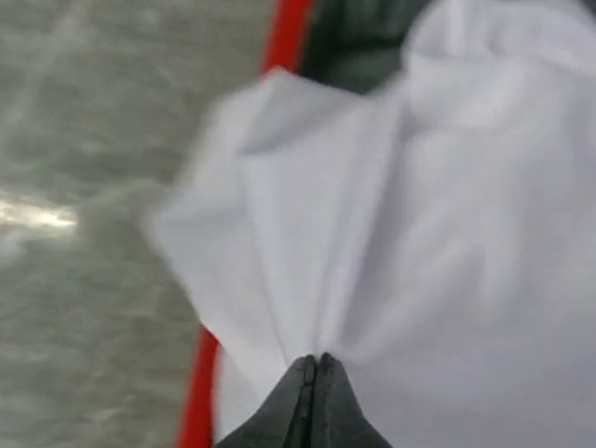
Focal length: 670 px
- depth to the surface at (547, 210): 21 centimeters.
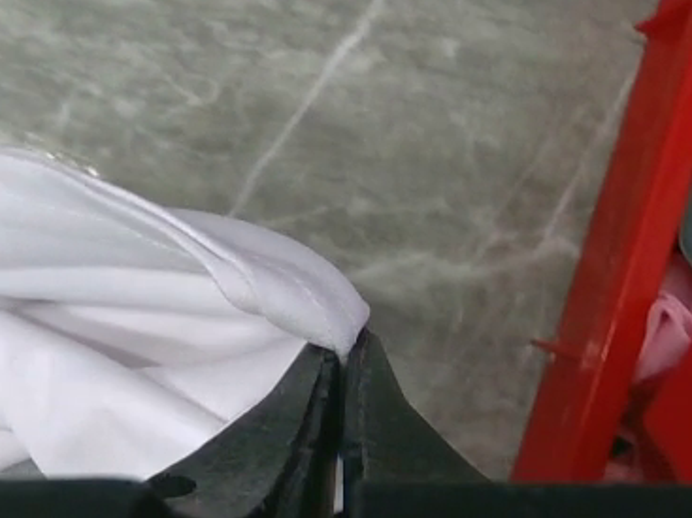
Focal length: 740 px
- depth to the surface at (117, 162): 29 centimeters.
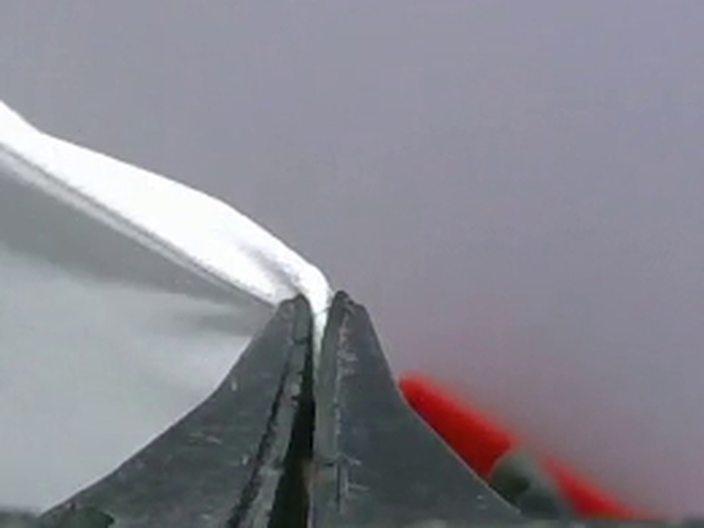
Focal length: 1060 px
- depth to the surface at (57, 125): 82 centimeters.
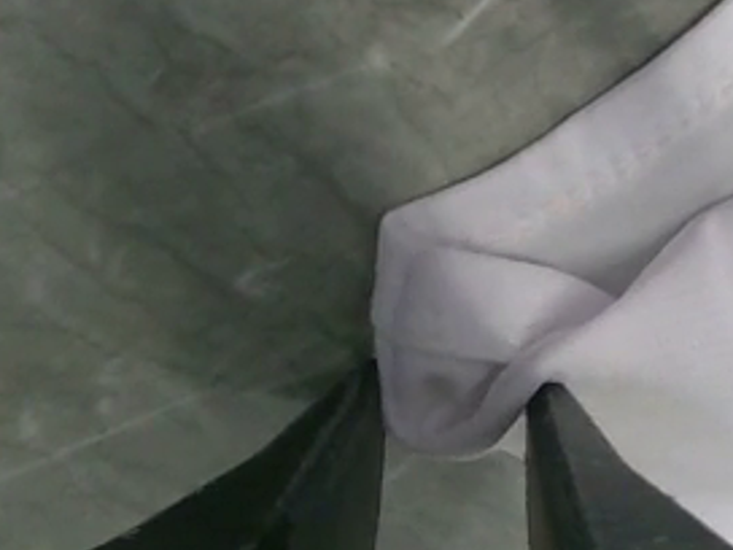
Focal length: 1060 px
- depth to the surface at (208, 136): 13 centimeters.
